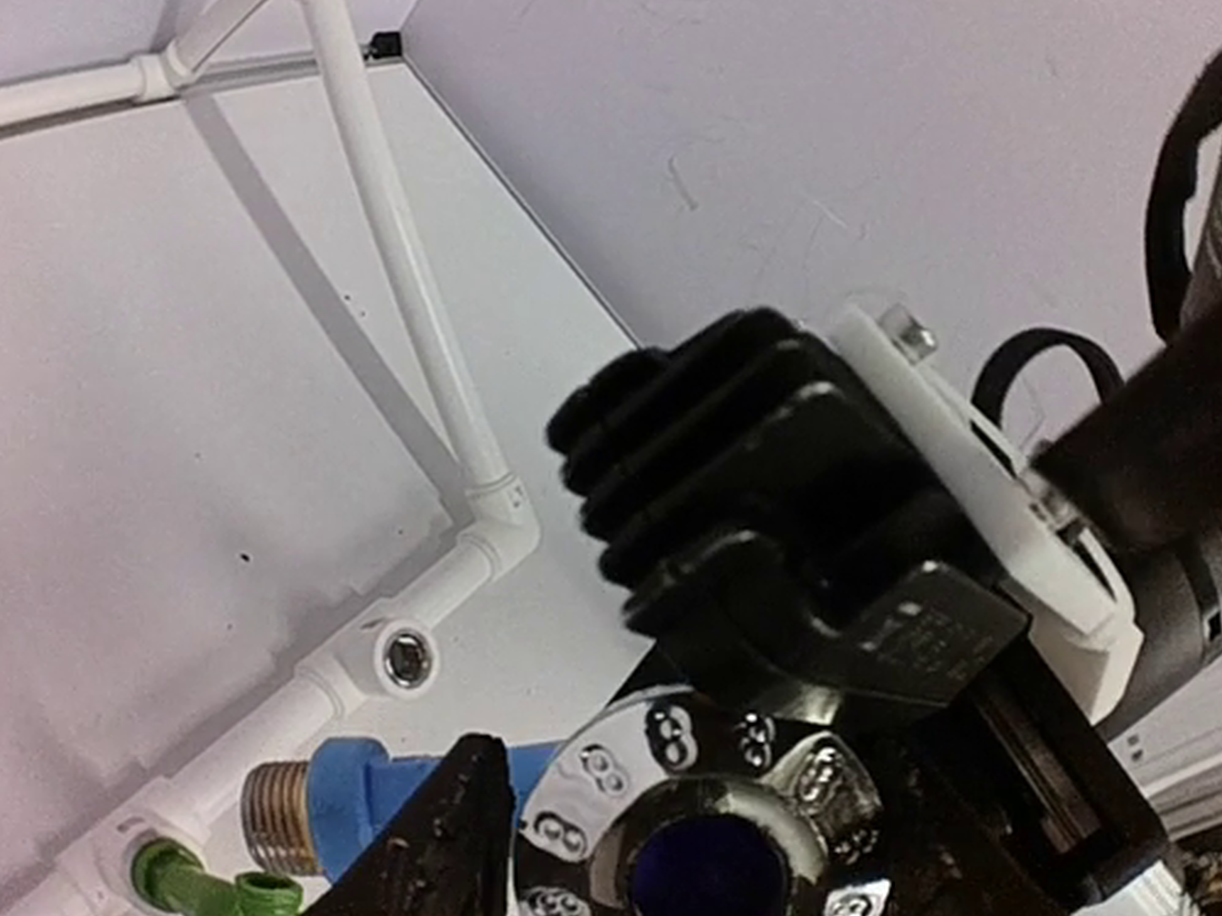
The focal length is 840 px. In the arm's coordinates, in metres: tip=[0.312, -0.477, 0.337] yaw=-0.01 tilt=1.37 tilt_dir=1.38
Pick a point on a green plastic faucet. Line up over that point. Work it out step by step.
Green plastic faucet: pixel (251, 909)
Spot straight below the gripper: (696, 765)
Gap right in the image ≈ -0.008 m
Gap up in the image ≈ -0.010 m
Image right, in the arm's axes = (cos(yaw), sin(yaw)) = (cos(-0.01), sin(-0.01)) = (1.000, -0.010)
Image up, in the arm's axes = (-sin(yaw), cos(yaw)) = (0.010, 1.000)
Move = gap right × image right + gap up × image up = -0.008 × (1.000, -0.010) + (-0.010) × (0.010, 1.000) = (-0.008, -0.010) m
New position = tip + move = (0.312, -0.477) + (-0.008, -0.010) = (0.304, -0.487) m
Distance to move = √((-0.008)² + (-0.010)²) = 0.013 m
Lined up to begin with (within 0.02 m)? 0.013 < 0.02, so yes
